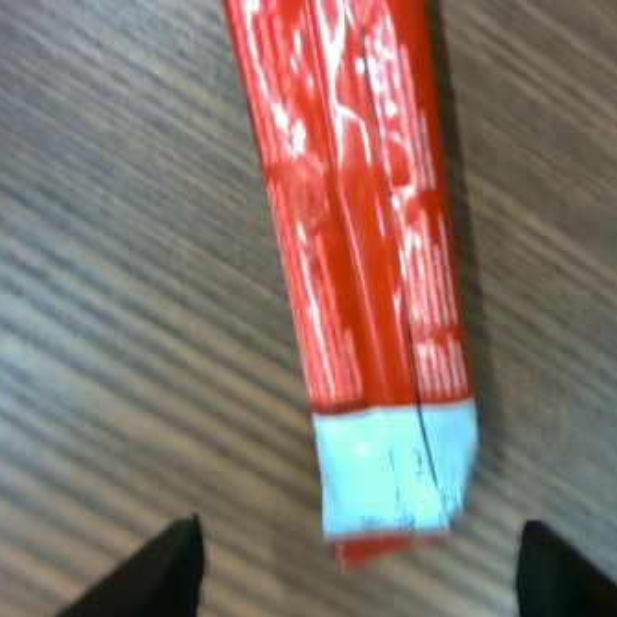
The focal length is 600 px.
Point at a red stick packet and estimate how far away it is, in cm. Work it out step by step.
Location: (334, 54)
Edge pixels: (288, 282), (453, 251)
Apparent span = sqrt((453 - 288)^2 + (282 - 251)^2) = 168 px
Actual span: about 2.5 cm
Depth = focal length * actual span / apparent span = 600 * 2.5 / 168 = 8.9 cm
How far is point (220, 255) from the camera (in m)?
0.105
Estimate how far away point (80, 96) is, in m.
0.100
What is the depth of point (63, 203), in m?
0.105
